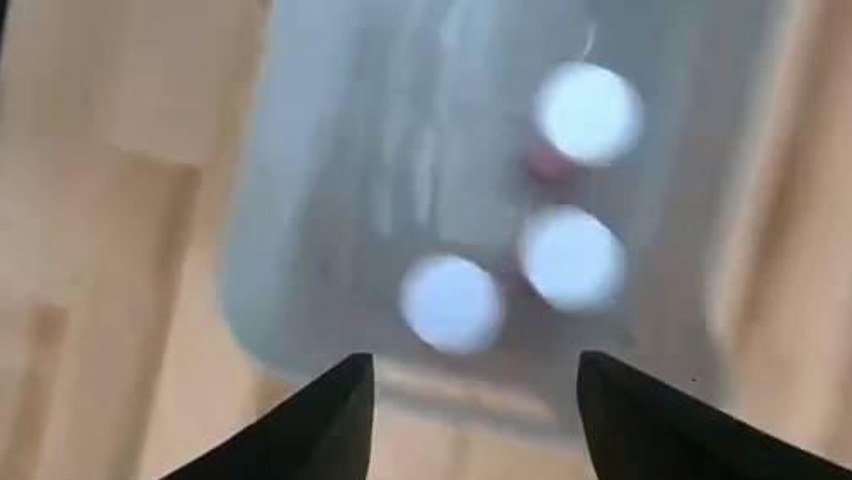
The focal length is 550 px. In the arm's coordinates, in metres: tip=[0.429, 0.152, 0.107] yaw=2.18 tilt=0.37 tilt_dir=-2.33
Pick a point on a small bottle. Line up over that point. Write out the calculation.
Small bottle: at (587, 106)
Where the gripper would land: (483, 343)
Offset right in the image ≈ 0.028 m
Offset up in the image ≈ 0.066 m
Image right, in the arm's axes = (cos(yaw), sin(yaw)) = (cos(2.18), sin(2.18)) = (-0.572, 0.820)
Image up, in the arm's axes = (-sin(yaw), cos(yaw)) = (-0.820, -0.572)
Move = offset right · image right + offset up · image up = 0.028 · (-0.572, 0.820) + 0.066 · (-0.820, -0.572) = (-0.070, -0.015) m
Target = tip + move = (0.429, 0.152) + (-0.070, -0.015) = (0.359, 0.137) m
Distance to move = √((-0.070)² + (-0.015)²) = 0.072 m
Lined up to begin with (within 0.02 m)? 0.072 ≥ 0.02, so no
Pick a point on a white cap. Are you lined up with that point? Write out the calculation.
White cap: at (451, 298)
Where the gripper would land: (483, 343)
Offset right in the image ≈ -0.009 m
Offset up in the image ≈ 0.013 m
Image right, in the arm's axes = (cos(yaw), sin(yaw)) = (cos(2.18), sin(2.18)) = (-0.572, 0.820)
Image up, in the arm's axes = (-sin(yaw), cos(yaw)) = (-0.820, -0.572)
Move = offset right · image right + offset up · image up = -0.009 · (-0.572, 0.820) + 0.013 · (-0.820, -0.572) = (-0.006, -0.015) m
Target = tip + move = (0.429, 0.152) + (-0.006, -0.015) = (0.423, 0.137) m
Distance to move = √((-0.006)² + (-0.015)²) = 0.016 m
Lined up (within 0.02 m)? 0.016 < 0.02, so yes
